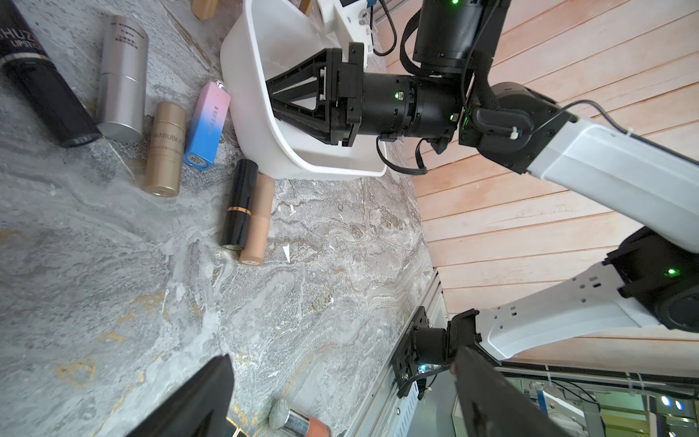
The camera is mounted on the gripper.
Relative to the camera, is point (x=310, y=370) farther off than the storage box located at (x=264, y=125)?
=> yes
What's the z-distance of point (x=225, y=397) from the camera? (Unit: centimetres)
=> roughly 9cm
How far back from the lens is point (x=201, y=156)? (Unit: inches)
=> roughly 7in
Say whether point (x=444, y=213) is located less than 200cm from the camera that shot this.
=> yes
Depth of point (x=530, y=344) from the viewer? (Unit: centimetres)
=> roughly 36cm
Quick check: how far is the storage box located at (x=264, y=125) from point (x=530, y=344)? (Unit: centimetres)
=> roughly 45cm
